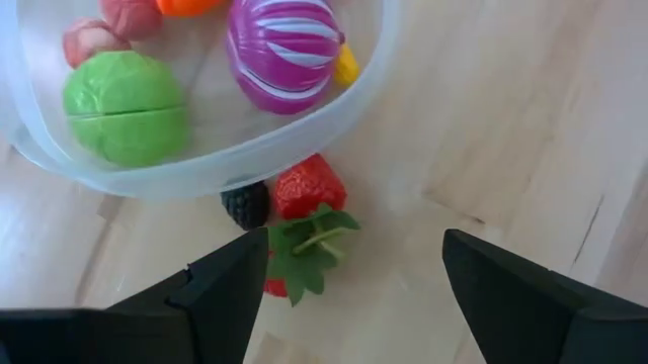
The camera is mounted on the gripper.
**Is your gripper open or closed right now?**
It is open.

**depth of point (309, 301)
Use centimetres.**
15.8 cm

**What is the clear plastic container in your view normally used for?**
It is normally used for holding or storing things.

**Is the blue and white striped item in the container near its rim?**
The striped item is purple and white, not blue.

**How far back from the lens is point (187, 50) in centimetres?**
17.1 cm

